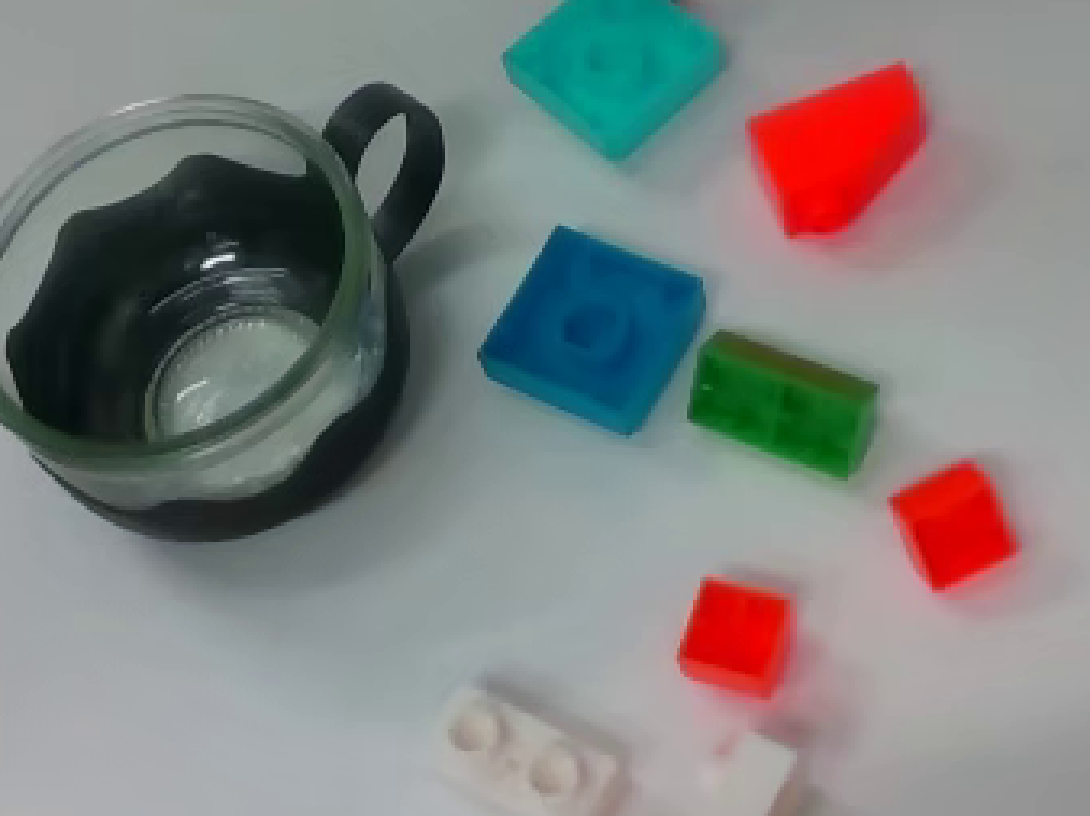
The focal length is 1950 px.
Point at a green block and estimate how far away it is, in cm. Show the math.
Location: (798, 408)
Opposite edges: (698, 374), (868, 434)
Span in the image = √((868 − 698)² + (434 − 374)²) = 180 px
True span ≈ 3.2 cm
Distance = focal length × true span ÷ span in the image = 1950 × 3.2 ÷ 180 = 34.7 cm
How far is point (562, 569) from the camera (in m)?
0.349
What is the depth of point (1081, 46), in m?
0.379
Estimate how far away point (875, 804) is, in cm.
31.7
